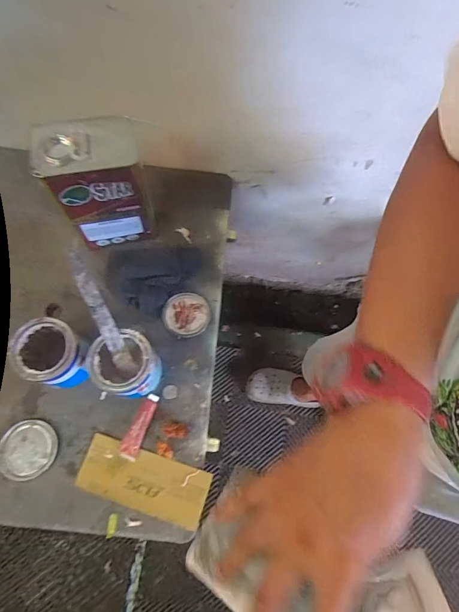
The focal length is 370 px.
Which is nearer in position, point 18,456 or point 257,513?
point 257,513

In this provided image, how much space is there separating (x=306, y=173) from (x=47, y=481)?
832 mm

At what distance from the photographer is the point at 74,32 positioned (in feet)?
2.024

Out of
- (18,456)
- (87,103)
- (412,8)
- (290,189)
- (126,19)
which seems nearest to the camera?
(412,8)

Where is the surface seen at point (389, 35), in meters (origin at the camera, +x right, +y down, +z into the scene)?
(0.244, -0.415, 0.559)

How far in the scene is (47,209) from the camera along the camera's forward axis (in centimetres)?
80.7

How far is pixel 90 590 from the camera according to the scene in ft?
3.680

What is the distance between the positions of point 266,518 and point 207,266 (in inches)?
24.26

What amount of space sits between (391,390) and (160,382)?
52.2 centimetres

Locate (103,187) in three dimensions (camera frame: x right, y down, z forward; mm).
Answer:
(-213, -200, 618)

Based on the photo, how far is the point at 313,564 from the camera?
22.7 cm

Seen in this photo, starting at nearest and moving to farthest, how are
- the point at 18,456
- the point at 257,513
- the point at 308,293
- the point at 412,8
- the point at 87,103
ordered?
the point at 257,513 → the point at 412,8 → the point at 18,456 → the point at 87,103 → the point at 308,293

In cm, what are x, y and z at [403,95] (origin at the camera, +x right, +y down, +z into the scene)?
(30.7, -37.2, 64.6)

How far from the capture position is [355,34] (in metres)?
0.570

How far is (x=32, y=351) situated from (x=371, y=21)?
2.572 feet

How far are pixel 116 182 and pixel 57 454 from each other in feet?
1.642

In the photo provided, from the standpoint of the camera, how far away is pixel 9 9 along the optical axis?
587 millimetres

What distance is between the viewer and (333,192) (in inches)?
35.99

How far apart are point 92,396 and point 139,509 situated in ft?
0.725

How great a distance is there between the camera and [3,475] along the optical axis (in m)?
0.640

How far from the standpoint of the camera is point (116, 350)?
0.634 m

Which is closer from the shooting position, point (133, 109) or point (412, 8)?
point (412, 8)

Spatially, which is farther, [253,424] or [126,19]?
[253,424]
